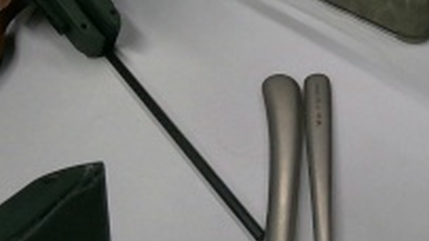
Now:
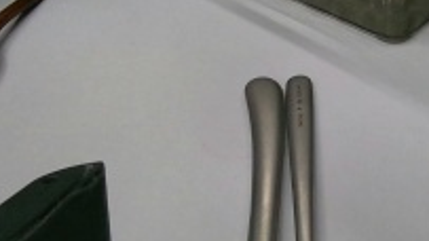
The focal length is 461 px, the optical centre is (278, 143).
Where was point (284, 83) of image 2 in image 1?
[302, 81]
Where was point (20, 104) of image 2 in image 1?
[32, 95]
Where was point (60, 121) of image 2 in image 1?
[73, 113]
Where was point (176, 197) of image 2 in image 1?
[191, 194]
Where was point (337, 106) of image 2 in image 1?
[355, 106]
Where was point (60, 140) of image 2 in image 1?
[73, 132]
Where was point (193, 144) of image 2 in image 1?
[208, 141]
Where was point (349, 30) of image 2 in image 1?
[368, 29]
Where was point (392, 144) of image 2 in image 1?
[411, 147]
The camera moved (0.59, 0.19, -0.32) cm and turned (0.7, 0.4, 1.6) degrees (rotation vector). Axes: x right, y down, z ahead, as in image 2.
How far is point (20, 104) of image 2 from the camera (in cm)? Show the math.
In image 1: (32, 95)
Lens distortion: small
Corrected for the turn = (32, 95) rotated by (-0.7, -0.4, -1.6) degrees = (27, 107)
Disparity in x = 27 - 20 = 7 px, too small to triangulate
Depth: about 25.3 cm
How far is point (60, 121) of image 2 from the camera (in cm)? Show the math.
In image 1: (73, 113)
Lens distortion: small
Corrected for the turn = (73, 113) rotated by (-0.7, -0.4, -1.6) degrees = (69, 124)
Disparity in x = 69 - 60 = 9 px, too small to triangulate
Depth: about 23.8 cm
